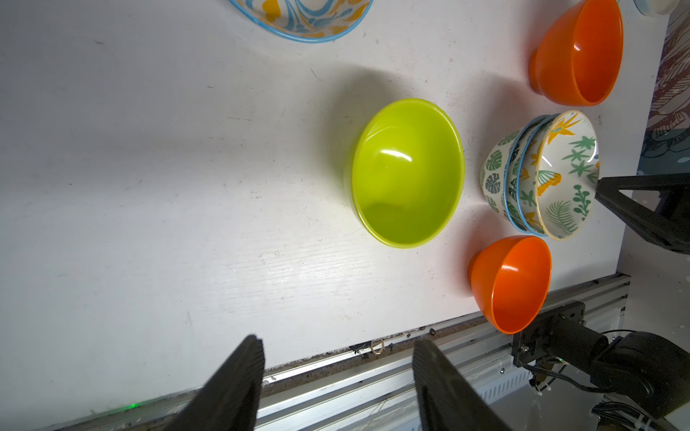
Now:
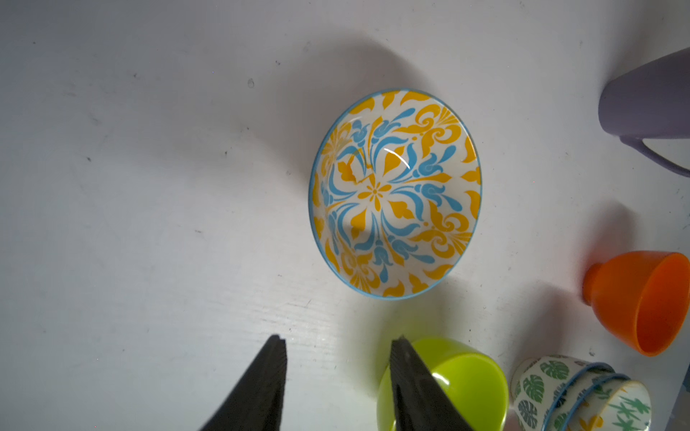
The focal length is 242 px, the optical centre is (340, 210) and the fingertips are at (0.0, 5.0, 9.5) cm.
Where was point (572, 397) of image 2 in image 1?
[523, 144]
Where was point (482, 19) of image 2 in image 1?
out of view
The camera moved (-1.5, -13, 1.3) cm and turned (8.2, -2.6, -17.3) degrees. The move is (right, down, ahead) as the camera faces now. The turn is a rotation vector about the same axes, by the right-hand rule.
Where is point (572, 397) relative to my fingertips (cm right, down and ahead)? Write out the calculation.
In image 1: (523, 144)
Lens distortion: small, but non-square pixels can throw off triangulation
Depth by eye ≈ 22.0 cm
Right of the camera ≈ 21.2 cm
Down from the camera ≈ 15.9 cm
Offset = (right, down, depth) - fingertips = (21.2, 15.9, 22.0) - (0.0, 5.0, 9.5) = (21.2, 10.9, 12.5) cm
Is that point where the fingertips would close? no
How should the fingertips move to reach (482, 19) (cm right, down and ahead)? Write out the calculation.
In image 1: out of view, so can't triangulate
Depth by eye ≈ 21.1 cm
Right of the camera ≈ 12.4 cm
Down from the camera ≈ -15.7 cm
Offset = (right, down, depth) - fingertips = (12.4, -15.7, 21.1) - (0.0, 5.0, 9.5) = (12.4, -20.7, 11.6) cm
Is that point where the fingertips would close? no
